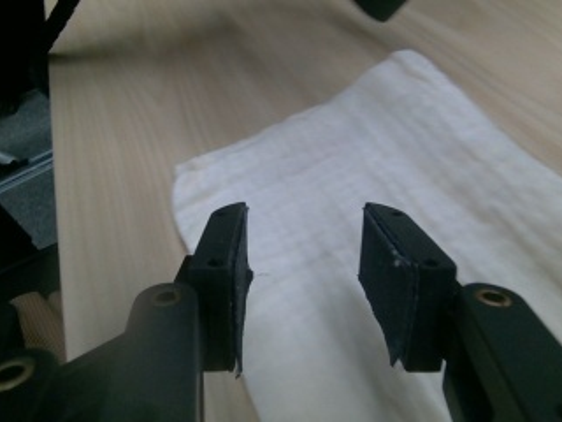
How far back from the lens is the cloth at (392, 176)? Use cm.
That's 17.0 cm.
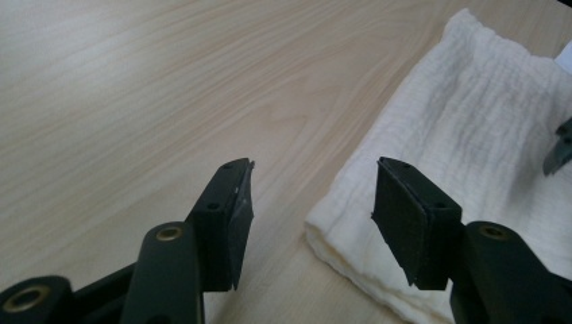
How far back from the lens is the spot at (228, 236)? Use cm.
That's 7.3 cm.
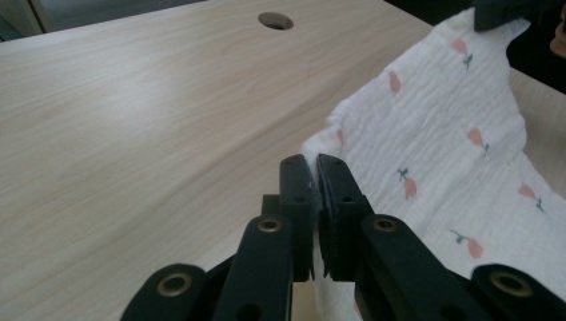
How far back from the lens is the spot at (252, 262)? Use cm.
That's 6.1 cm.
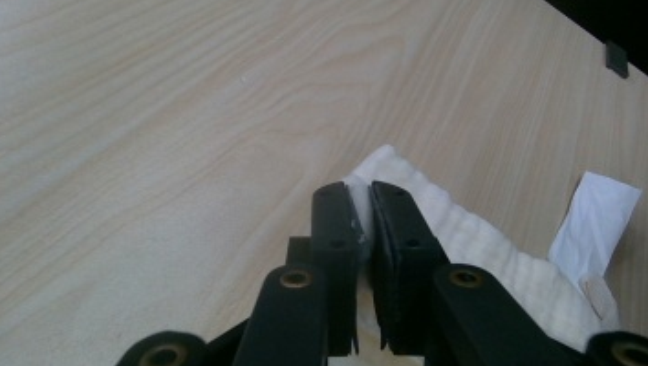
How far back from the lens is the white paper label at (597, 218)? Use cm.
That's 21.4 cm.
